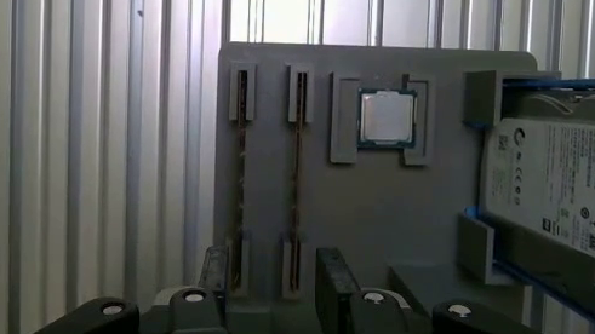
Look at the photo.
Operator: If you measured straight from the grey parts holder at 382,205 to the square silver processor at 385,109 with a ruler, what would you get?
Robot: ~0.064 metres.
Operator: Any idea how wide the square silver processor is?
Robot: ~0.033 metres.
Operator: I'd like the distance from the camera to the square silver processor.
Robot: ~0.297 metres.
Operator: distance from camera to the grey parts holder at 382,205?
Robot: ~0.312 metres.
